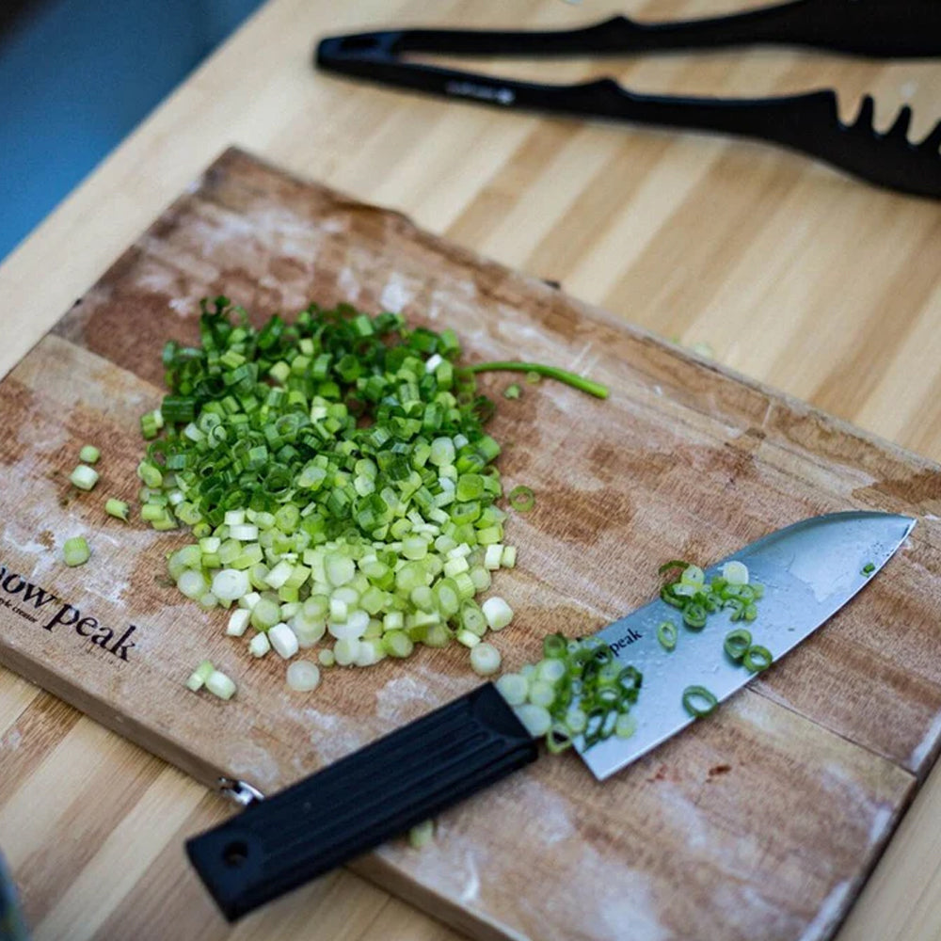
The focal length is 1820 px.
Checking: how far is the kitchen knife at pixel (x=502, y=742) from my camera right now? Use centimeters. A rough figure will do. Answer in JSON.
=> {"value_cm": 56}
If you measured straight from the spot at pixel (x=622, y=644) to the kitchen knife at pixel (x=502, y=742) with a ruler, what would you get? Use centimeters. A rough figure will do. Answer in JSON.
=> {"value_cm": 5}
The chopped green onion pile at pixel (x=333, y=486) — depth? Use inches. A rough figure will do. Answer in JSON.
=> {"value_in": 24}
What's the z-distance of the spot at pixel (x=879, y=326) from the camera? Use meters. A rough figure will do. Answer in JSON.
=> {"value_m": 0.69}
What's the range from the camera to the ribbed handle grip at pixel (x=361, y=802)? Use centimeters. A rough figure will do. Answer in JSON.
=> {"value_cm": 55}
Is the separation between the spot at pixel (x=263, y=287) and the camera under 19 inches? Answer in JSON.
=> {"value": false}
